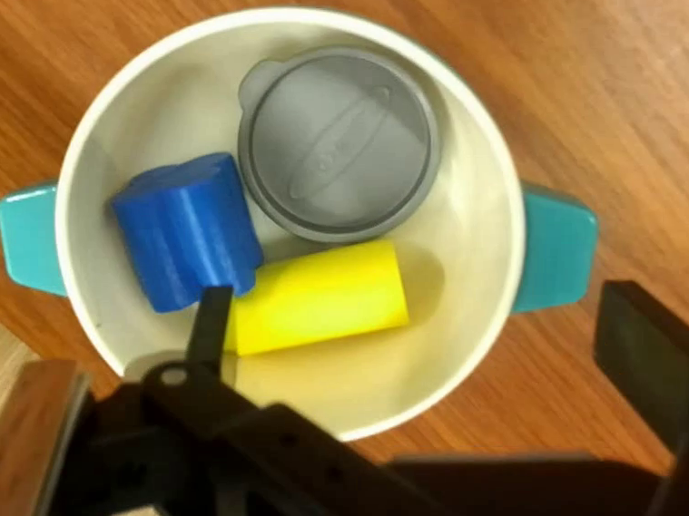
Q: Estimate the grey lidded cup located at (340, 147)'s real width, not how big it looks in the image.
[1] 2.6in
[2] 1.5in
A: [1] 2.6in
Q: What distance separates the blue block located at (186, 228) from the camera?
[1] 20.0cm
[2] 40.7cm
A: [1] 20.0cm
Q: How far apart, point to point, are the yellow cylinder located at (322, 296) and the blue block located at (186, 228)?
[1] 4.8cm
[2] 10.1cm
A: [1] 4.8cm
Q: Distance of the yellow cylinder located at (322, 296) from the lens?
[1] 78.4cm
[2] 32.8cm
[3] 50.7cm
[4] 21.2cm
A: [4] 21.2cm
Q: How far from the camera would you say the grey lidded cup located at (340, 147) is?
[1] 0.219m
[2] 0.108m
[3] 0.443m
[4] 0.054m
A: [1] 0.219m
